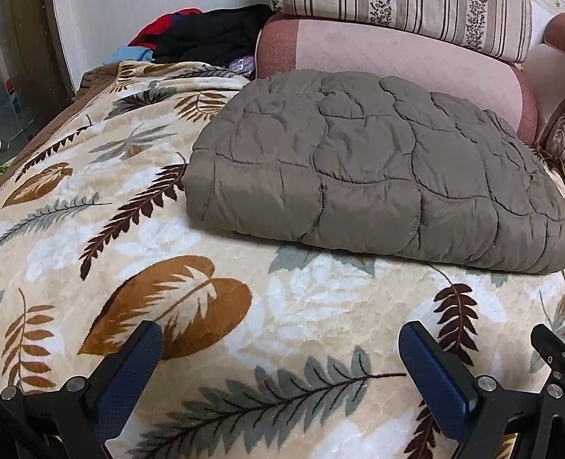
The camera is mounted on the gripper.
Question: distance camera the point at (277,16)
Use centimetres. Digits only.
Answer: 57.5

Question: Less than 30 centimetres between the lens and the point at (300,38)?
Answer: no

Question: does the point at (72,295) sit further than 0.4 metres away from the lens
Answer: no

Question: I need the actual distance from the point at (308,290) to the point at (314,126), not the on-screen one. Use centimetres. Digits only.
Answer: 16.8

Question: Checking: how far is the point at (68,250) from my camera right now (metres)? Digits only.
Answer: 0.273

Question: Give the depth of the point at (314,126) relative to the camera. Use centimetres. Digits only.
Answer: 28.1

